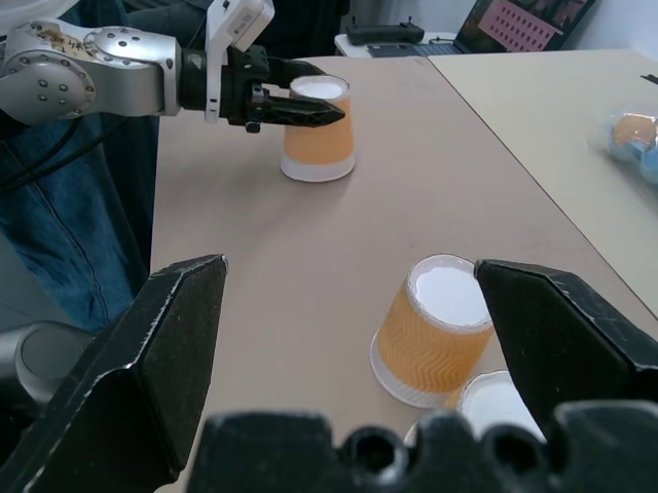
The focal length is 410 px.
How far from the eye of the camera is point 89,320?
2.633 ft

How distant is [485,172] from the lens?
448 millimetres

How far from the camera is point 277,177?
413 mm

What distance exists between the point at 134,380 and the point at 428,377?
0.216 metres

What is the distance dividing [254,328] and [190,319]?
0.222 meters

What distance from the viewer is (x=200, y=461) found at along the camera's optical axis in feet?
0.143

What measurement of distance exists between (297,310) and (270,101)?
0.569ft

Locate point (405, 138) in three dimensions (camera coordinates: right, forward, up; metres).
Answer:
(0.097, 0.485, 0.127)

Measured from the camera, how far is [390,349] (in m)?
0.259

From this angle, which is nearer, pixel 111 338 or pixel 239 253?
pixel 111 338

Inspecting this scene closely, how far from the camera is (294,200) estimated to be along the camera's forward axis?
1.277ft

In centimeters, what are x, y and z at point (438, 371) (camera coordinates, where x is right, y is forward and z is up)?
(6.7, 23.8, -7.4)

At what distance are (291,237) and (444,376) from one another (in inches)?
6.85

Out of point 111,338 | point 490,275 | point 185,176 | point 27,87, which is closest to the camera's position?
point 111,338

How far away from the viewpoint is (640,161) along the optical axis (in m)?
0.445

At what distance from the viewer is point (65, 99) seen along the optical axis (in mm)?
298

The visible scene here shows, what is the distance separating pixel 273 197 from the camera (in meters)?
0.390

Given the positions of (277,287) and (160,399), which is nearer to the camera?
(160,399)

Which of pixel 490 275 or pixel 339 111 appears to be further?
pixel 339 111

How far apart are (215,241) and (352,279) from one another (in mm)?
119

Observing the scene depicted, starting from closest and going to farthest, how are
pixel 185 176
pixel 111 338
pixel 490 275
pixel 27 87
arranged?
pixel 111 338
pixel 490 275
pixel 27 87
pixel 185 176

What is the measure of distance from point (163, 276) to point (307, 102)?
1.000ft

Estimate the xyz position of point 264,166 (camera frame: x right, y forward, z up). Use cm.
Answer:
(-6.1, 42.2, 8.0)
